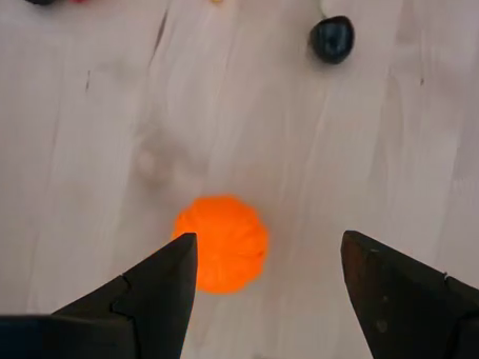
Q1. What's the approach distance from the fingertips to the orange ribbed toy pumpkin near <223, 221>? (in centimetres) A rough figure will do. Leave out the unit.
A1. 6

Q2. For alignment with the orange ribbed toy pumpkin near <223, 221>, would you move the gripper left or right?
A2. left

